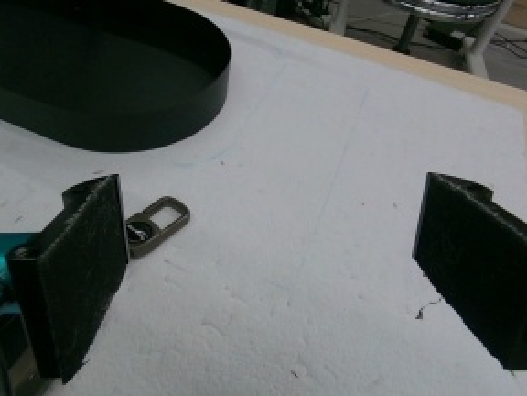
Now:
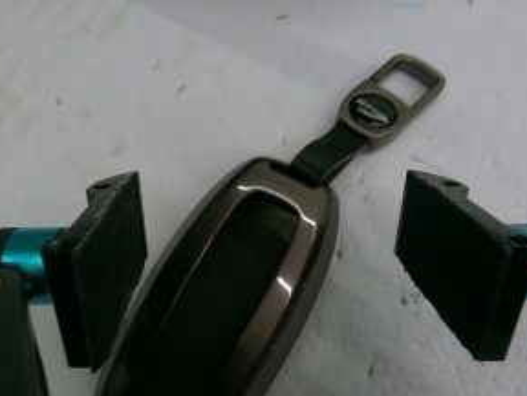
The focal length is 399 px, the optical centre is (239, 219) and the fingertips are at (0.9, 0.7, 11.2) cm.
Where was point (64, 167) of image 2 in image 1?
out of view
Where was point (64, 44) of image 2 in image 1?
out of view
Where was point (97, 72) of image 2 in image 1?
out of view
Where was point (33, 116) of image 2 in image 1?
out of view
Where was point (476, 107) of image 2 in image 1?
[212, 228]
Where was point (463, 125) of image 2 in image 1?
[202, 240]
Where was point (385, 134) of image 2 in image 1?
[141, 247]
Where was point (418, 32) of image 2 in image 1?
[186, 182]
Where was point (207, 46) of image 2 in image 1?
[43, 191]
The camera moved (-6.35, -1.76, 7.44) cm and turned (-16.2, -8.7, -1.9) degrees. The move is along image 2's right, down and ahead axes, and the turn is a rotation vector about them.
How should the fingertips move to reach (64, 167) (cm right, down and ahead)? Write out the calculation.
Same point in image 1: out of view, so can't triangulate
Depth ~ 13.2 cm
Right of the camera = (x - centre x) * depth / focal length = (64 - 239) * 13.2 / 399 = -5.8 cm
Down from the camera = (y - centre y) * depth / focal length = (167 - 219) * 13.2 / 399 = -1.7 cm
From the fingertips = (right, down, depth) - fingertips = (-5.8, -1.7, 13.2) - (0.9, 0.7, 11.2) = (-6.7, -2.4, 2.0) cm
If I closed now, would that point be between the fingertips? no
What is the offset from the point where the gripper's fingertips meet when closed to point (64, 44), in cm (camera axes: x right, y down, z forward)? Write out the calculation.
Same point in image 1: out of view, so can't triangulate
Depth ~ 15.3 cm
Right of the camera = (x - centre x) * depth / focal length = (64 - 239) * 15.3 / 399 = -6.7 cm
Down from the camera = (y - centre y) * depth / focal length = (44 - 219) * 15.3 / 399 = -6.7 cm
From the fingertips = (right, down, depth) - fingertips = (-6.7, -6.7, 15.3) - (0.9, 0.7, 11.2) = (-7.6, -7.4, 4.1) cm
If I closed now, would that point be between the fingertips? no
